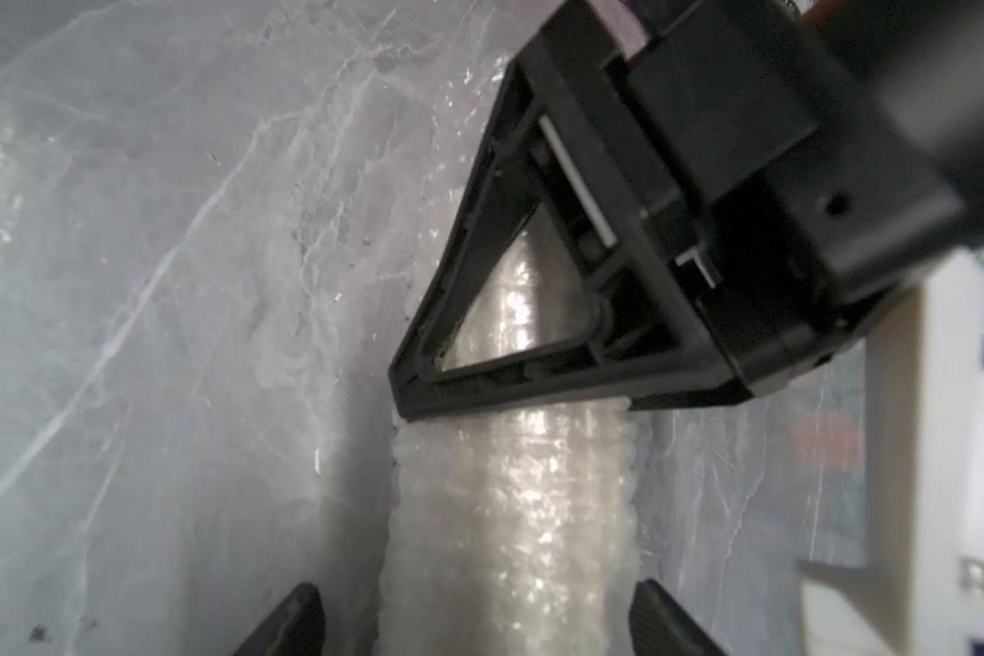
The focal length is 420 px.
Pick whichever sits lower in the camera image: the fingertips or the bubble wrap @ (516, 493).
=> the fingertips
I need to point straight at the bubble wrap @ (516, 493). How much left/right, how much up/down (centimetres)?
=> right: 1.2, up: 1.8
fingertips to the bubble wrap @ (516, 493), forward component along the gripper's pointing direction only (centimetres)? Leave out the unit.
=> 1.4
